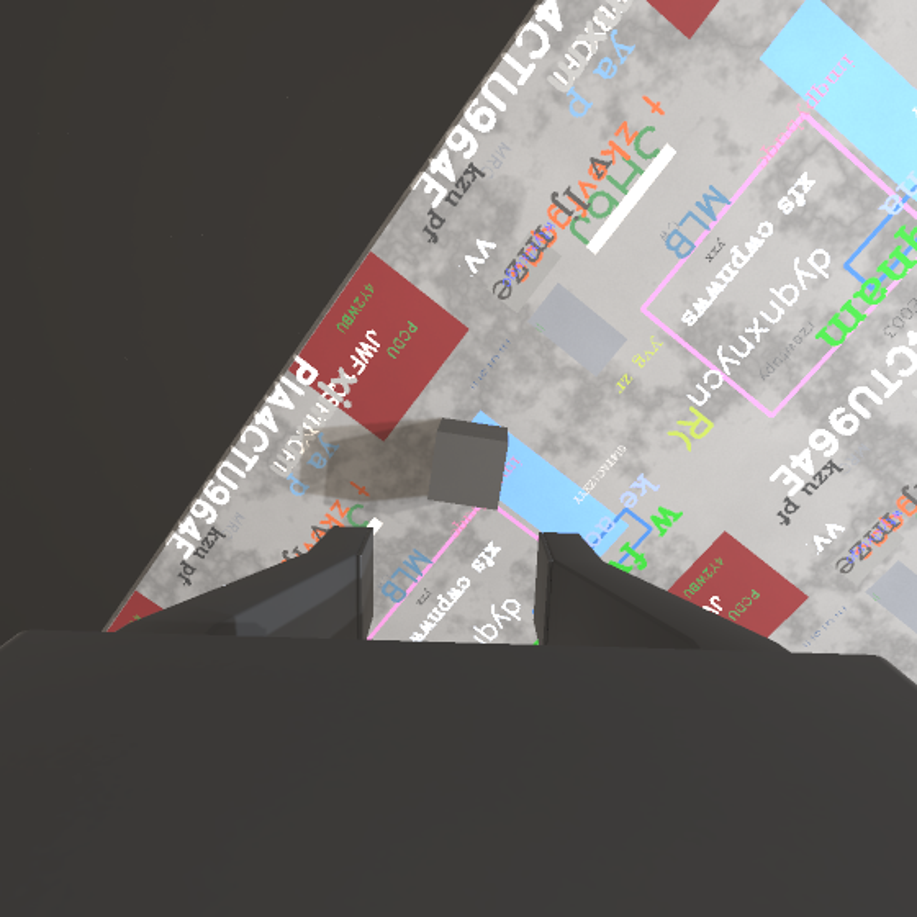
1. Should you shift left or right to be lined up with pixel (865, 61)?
Right
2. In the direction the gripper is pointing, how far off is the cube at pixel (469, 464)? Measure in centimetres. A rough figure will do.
7 cm
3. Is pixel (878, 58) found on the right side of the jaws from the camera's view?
Yes
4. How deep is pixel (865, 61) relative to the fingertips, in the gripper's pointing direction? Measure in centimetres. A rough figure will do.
9 cm
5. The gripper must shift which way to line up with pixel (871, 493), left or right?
Right
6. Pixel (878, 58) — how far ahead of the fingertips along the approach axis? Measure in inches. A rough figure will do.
3 in
